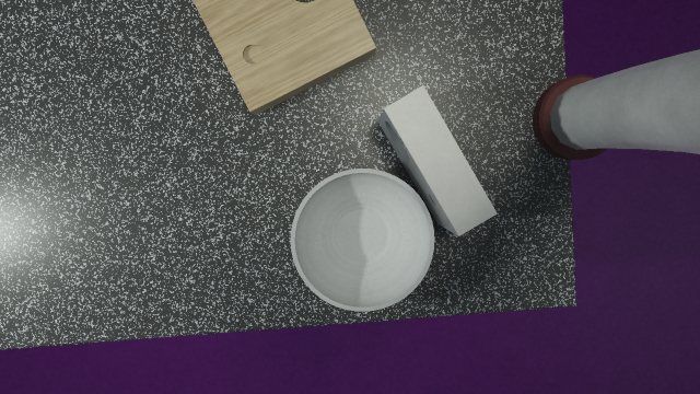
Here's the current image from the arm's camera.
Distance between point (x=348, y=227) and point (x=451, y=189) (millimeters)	137
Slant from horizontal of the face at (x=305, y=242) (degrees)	47
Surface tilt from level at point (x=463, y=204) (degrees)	0
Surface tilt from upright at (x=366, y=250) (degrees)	90
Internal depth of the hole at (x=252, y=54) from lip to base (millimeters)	3
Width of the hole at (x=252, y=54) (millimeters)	20
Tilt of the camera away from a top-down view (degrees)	4
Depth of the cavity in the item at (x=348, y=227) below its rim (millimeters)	39
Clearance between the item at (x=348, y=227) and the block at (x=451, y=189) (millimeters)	6
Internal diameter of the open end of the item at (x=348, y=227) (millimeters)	140
